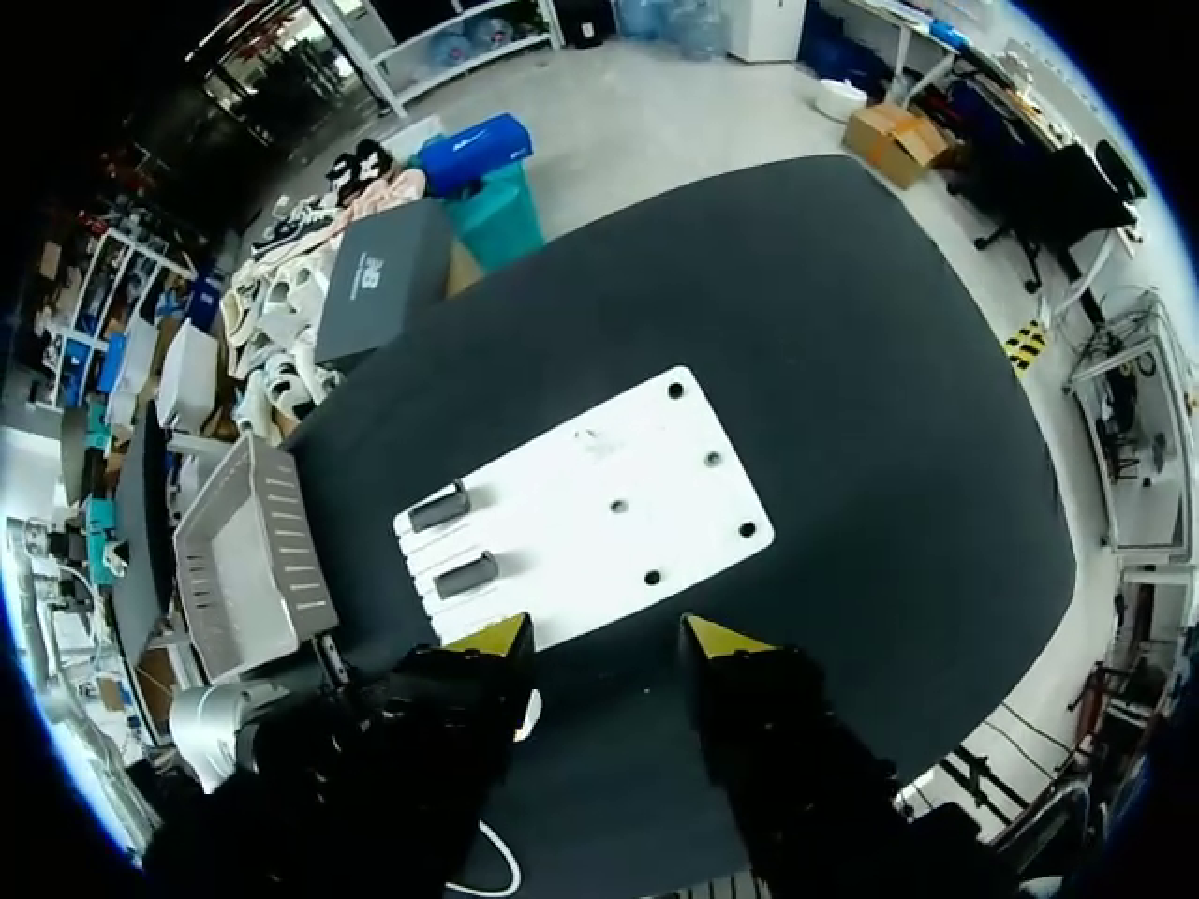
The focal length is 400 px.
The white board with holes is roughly 158 millimetres across.
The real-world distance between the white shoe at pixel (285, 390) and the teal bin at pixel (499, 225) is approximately 745 millimetres.
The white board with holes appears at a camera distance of 302 millimetres.
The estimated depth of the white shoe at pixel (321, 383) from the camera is 623 millimetres.
